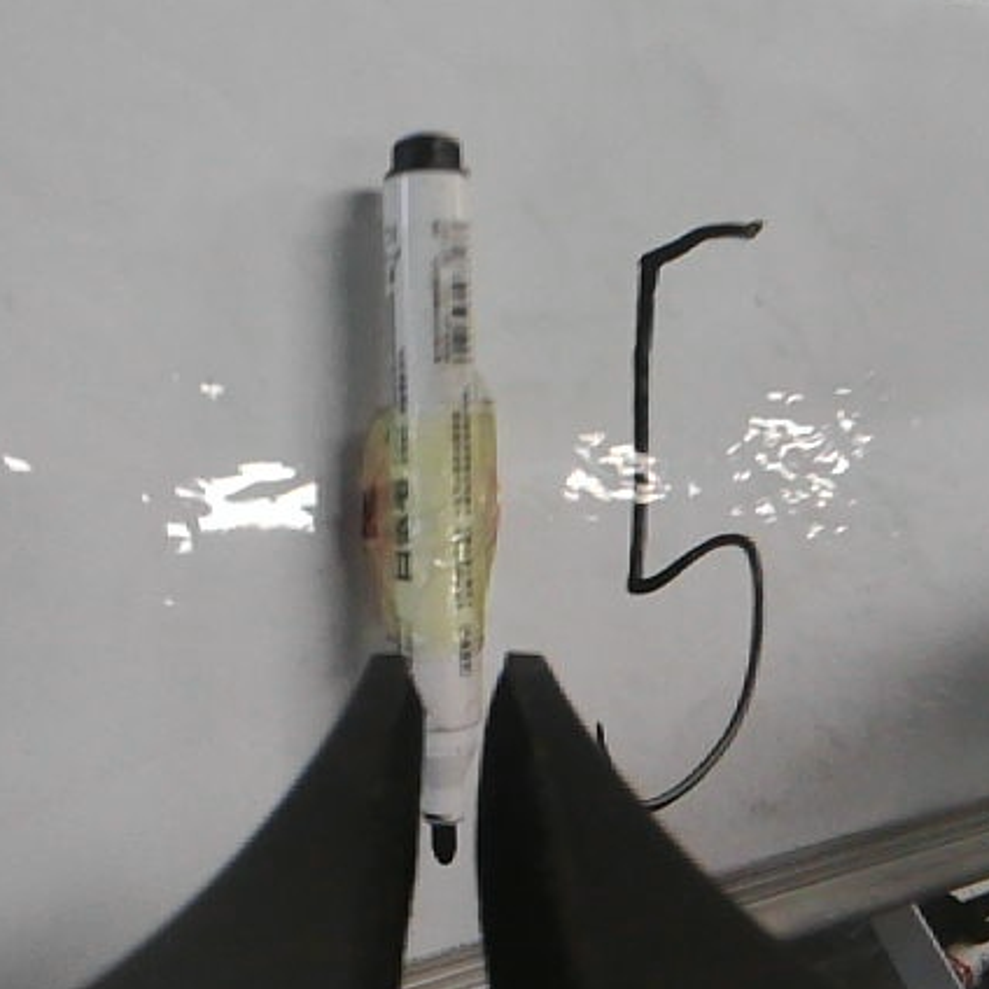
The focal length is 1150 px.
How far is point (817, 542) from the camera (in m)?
0.27
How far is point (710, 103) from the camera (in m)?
0.25
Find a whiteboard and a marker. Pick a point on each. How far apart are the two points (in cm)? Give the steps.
Whiteboard: at (52, 148), depth: about 18.6 cm
Marker: at (437, 539), depth: about 20.3 cm
Difference across the image: about 9.0 cm
Depth difference = 20.3 - 18.6 = 1.7 cm
Total distance = sqrt(difference across the image^2 + depth difference^2) = sqrt(9.0^2 + 1.7^2) = 9.2 cm
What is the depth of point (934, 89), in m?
0.28
